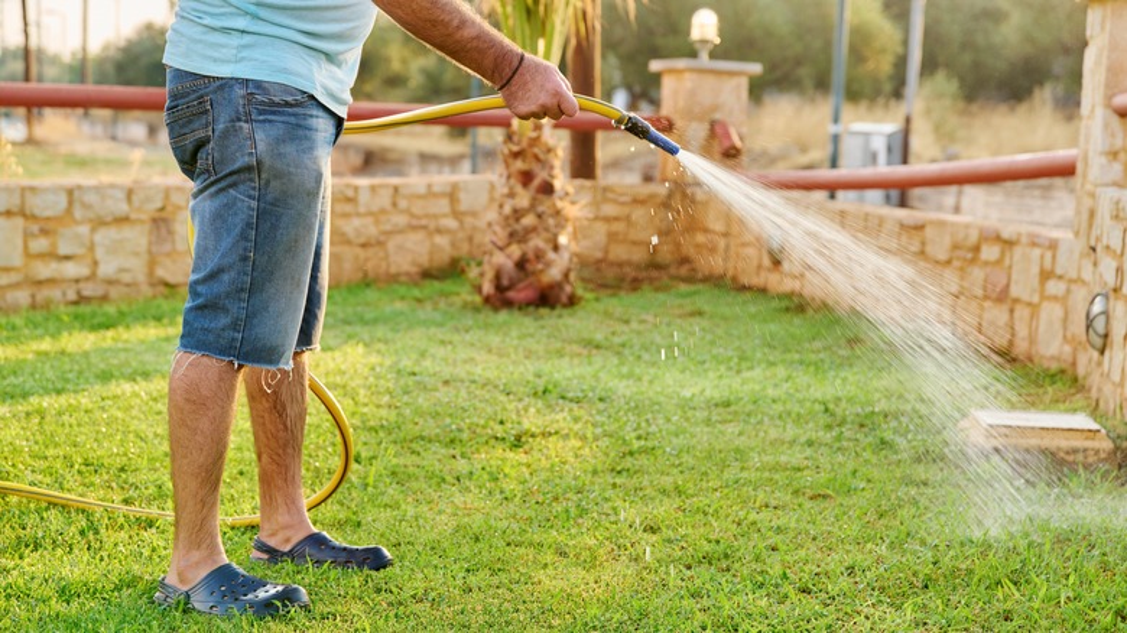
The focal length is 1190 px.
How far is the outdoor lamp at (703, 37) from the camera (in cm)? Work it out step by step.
Endpoints: (702, 7), (707, 61)
Real size ≈ 34.6 cm
Apparent size = √((707 - 702)² + (61 - 7)²) = 54 px
Depth = focal length × real size / apparent size = 1190 × 34.6 / 54 = 762.5 cm
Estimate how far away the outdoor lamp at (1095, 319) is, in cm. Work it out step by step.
Endpoints: (1098, 292), (1098, 353)
Real size ≈ 21.0 cm
Apparent size = 353 - 292 = 61 px
Depth = focal length × real size / apparent size = 1190 × 21.0 / 61 = 409.7 cm
